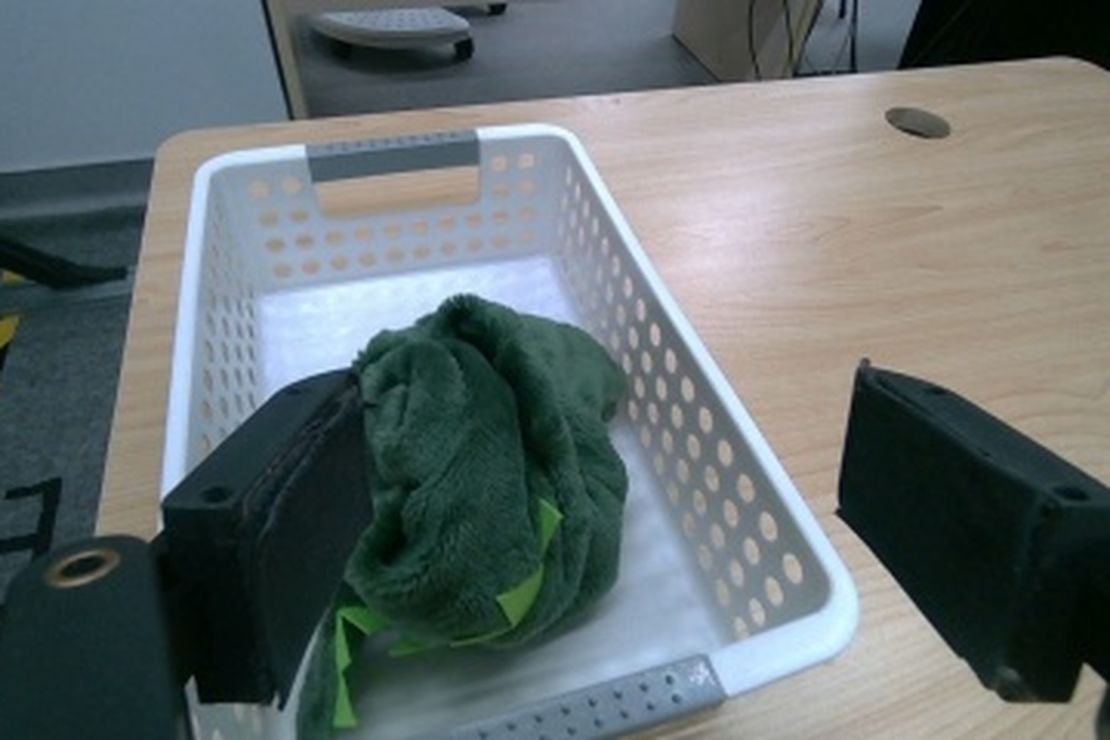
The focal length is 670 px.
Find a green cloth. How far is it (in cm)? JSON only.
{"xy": [485, 562], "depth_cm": 17.3}
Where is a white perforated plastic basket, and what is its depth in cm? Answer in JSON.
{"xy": [729, 608], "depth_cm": 22.9}
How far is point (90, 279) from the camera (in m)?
1.174
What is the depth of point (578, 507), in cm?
20.2
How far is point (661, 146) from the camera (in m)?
0.467
